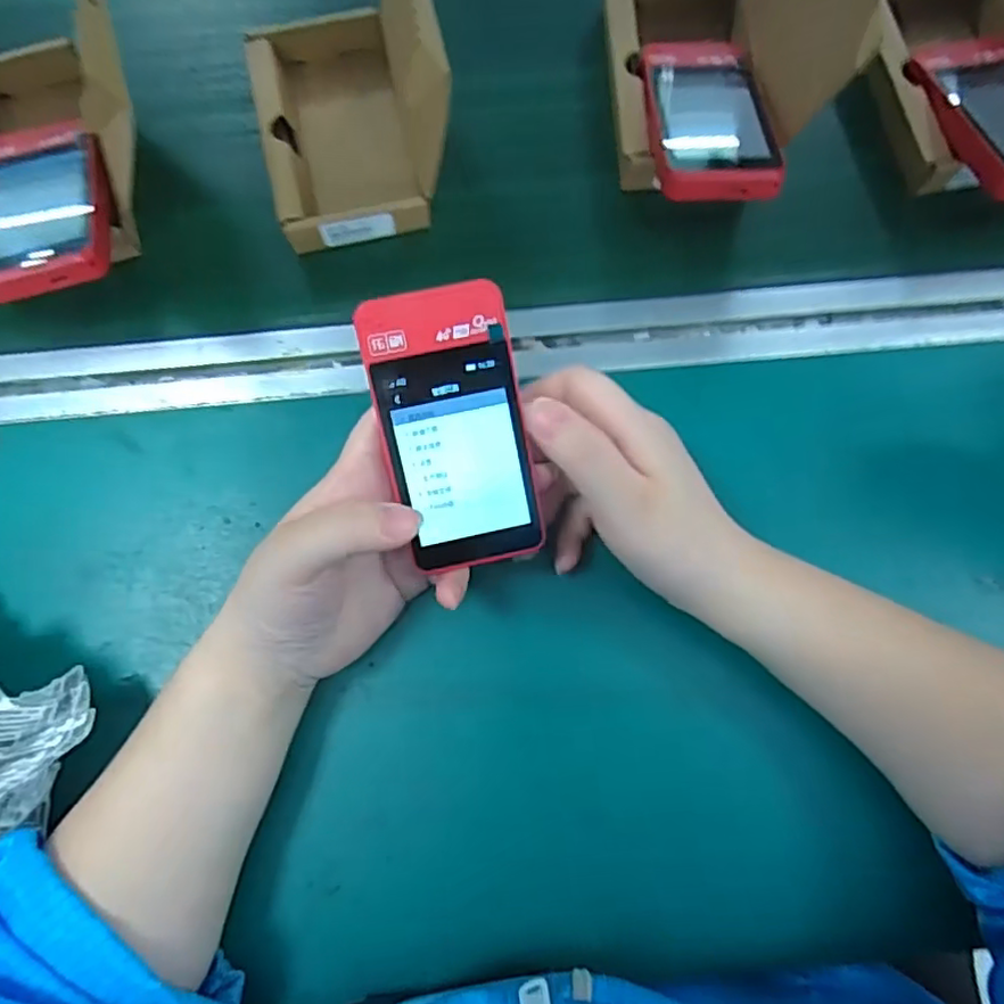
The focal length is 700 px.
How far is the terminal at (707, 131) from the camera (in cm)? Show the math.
Edges: (705, 41), (705, 202)
True span ≈ 9.4 cm
Apparent span = 202 - 41 = 161 px
Distance = focal length * true span / apparent span = 700 * 9.4 / 161 = 40.9 cm
